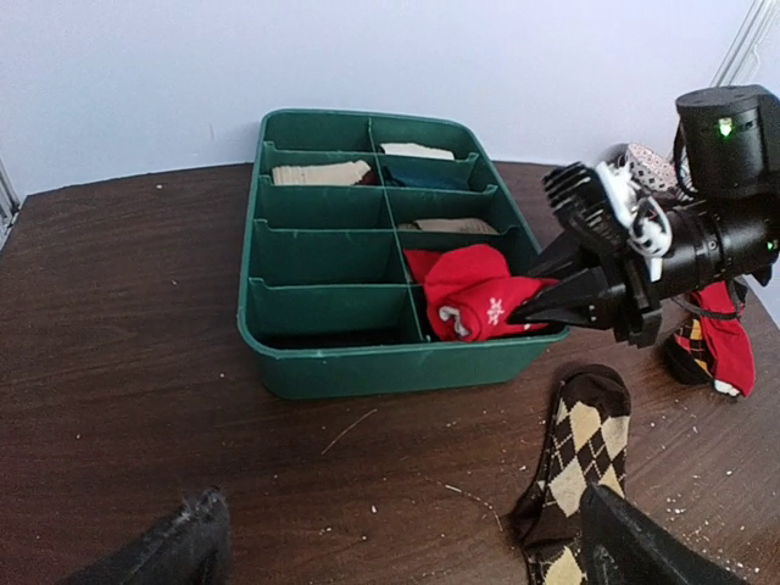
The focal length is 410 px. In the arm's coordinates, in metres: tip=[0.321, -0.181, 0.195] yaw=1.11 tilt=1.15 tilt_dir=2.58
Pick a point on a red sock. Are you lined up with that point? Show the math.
Red sock: pixel (469, 285)
Spot straight below the gripper: (347, 563)
Error right in the image ≈ 0.060 m
Error up in the image ≈ 0.164 m
Image right, in the arm's axes = (cos(yaw), sin(yaw)) = (cos(1.11), sin(1.11)) = (0.445, 0.896)
Image up, in the arm's axes = (-sin(yaw), cos(yaw)) = (-0.896, 0.445)
Move = error right × image right + error up × image up = 0.060 × (0.445, 0.896) + 0.164 × (-0.896, 0.445) = (-0.120, 0.127) m
New position = tip + move = (0.321, -0.181) + (-0.120, 0.127) = (0.201, -0.054) m
Distance to move = √((-0.120)² + 0.127²) = 0.175 m
Lined up (within 0.02 m)? 0.175 ≥ 0.02, so no
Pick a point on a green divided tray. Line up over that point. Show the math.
Green divided tray: pixel (334, 323)
Spot straight below the gripper: (347, 563)
Error right in the image ≈ -0.025 m
Error up in the image ≈ 0.175 m
Image right, in the arm's axes = (cos(yaw), sin(yaw)) = (cos(1.11), sin(1.11)) = (0.445, 0.896)
Image up, in the arm's axes = (-sin(yaw), cos(yaw)) = (-0.896, 0.445)
Move = error right × image right + error up × image up = -0.025 × (0.445, 0.896) + 0.175 × (-0.896, 0.445) = (-0.168, 0.055) m
New position = tip + move = (0.321, -0.181) + (-0.168, 0.055) = (0.153, -0.126) m
Distance to move = √((-0.168)² + 0.055²) = 0.177 m
Lined up before moving (within 0.02 m)? 0.177 ≥ 0.02, so no
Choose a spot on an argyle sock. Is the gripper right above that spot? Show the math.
Argyle sock: pixel (583, 453)
Spot straight below the gripper: (347, 563)
Error right in the image ≈ 0.188 m
Error up in the image ≈ 0.083 m
Image right, in the arm's axes = (cos(yaw), sin(yaw)) = (cos(1.11), sin(1.11)) = (0.445, 0.896)
Image up, in the arm's axes = (-sin(yaw), cos(yaw)) = (-0.896, 0.445)
Move = error right × image right + error up × image up = 0.188 × (0.445, 0.896) + 0.083 × (-0.896, 0.445) = (0.009, 0.205) m
New position = tip + move = (0.321, -0.181) + (0.009, 0.205) = (0.330, 0.024) m
Distance to move = √(0.009² + 0.205²) = 0.205 m
Lined up (within 0.02 m)? 0.205 ≥ 0.02, so no
